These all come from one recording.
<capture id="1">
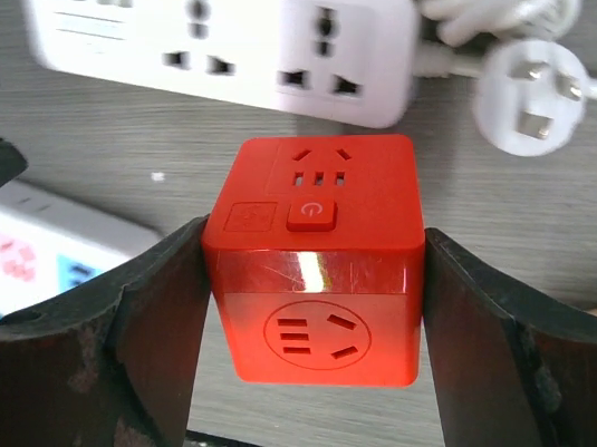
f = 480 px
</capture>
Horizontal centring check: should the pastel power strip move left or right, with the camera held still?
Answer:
right
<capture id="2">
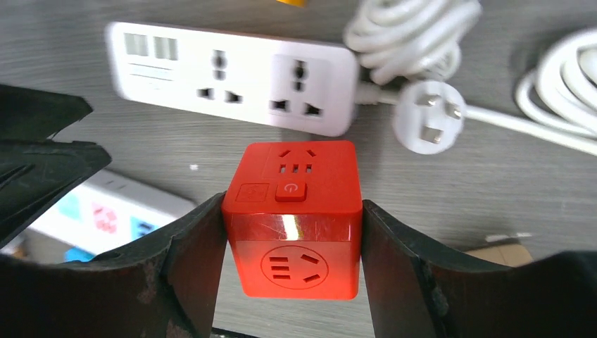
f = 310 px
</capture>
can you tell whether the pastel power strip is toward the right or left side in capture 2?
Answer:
left
